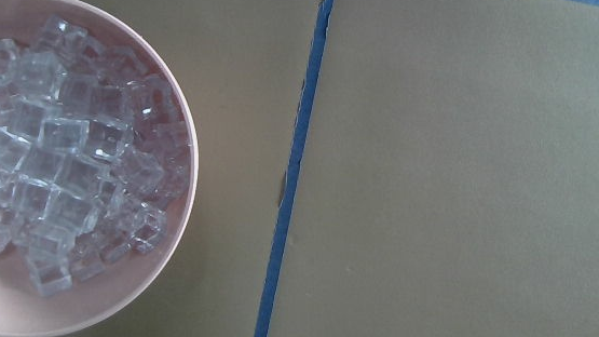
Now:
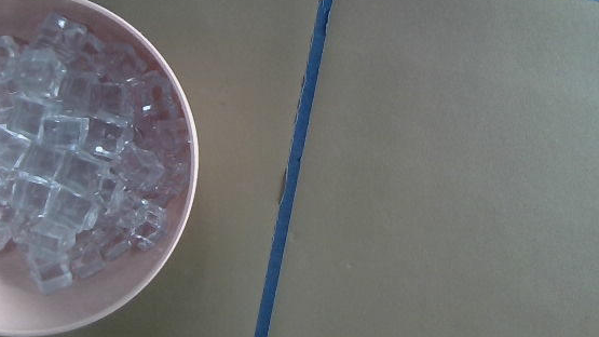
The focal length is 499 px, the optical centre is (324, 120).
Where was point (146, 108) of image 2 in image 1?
[146, 111]
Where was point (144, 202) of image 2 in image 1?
[143, 205]
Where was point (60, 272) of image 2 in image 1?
[60, 275]
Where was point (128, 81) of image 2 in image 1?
[129, 84]
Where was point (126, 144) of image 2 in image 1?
[126, 147]
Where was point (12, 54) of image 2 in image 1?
[13, 57]
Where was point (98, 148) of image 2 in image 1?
[98, 151]
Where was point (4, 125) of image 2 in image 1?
[5, 128]
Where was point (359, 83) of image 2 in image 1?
[359, 87]
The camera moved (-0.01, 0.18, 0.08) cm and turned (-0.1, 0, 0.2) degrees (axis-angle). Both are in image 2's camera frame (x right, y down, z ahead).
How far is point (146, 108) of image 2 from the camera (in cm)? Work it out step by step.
Match in image 1: (146, 111)
Lens distortion: small
Without the rotation = (146, 111) rotated by (0.1, 0, -0.2) degrees = (146, 111)
Shift in y = 111 − 108 = 3 px, too small to triangulate
Estimated depth ≈ 33.7 cm
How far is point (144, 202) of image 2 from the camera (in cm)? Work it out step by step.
Match in image 1: (143, 205)
Lens distortion: small
Without the rotation = (143, 205) rotated by (0.1, 0, -0.2) degrees = (143, 205)
Shift in y = 205 − 202 = 3 px, too small to triangulate
Estimated depth ≈ 33.8 cm
